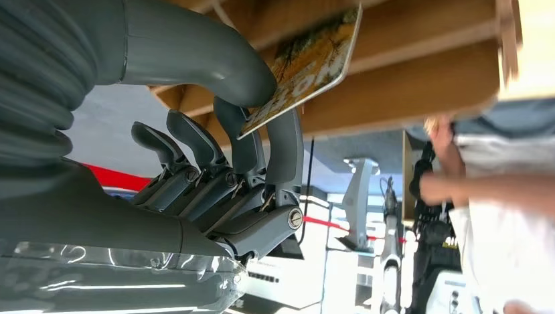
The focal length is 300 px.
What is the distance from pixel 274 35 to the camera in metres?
0.147

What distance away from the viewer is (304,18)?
137 millimetres

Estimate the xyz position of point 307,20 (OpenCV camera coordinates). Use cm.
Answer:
(1.4, -6.2, 13.5)

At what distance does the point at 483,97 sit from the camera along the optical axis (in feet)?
0.431

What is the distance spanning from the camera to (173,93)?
0.233 meters

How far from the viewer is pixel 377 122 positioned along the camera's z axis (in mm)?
161

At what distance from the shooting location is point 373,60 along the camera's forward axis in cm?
13.8

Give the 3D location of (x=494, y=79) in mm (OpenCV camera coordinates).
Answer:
(96, -34, 131)

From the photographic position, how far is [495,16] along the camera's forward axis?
109 millimetres

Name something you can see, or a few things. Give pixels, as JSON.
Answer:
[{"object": "card", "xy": [306, 66]}]

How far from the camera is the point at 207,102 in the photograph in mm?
214
